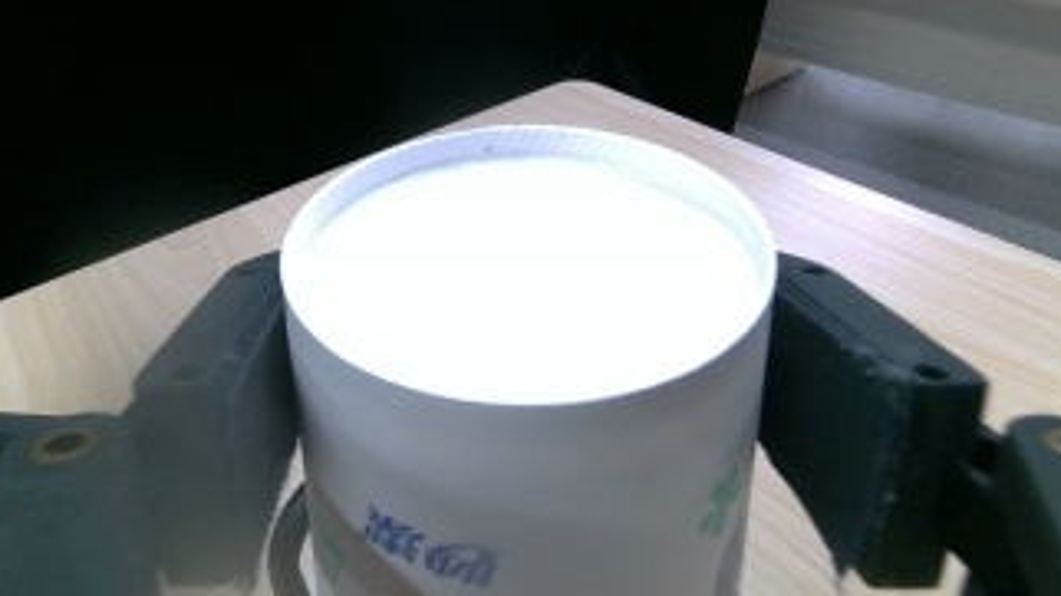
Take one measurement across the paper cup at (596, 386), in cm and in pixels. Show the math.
Actual size ≈ 4.8 cm
Endpoints: (298, 386), (759, 386)
Apparent size = 759 - 298 = 461 px
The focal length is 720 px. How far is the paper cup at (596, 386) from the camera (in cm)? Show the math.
Depth = focal length × actual size / apparent size = 720 × 4.8 / 461 = 7.5 cm
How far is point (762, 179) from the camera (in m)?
0.445
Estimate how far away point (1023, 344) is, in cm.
31.8
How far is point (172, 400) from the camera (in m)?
0.067
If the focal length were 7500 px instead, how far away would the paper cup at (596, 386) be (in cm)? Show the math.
Depth = focal length × actual size / apparent size = 7500 × 4.8 / 461 = 78.1 cm
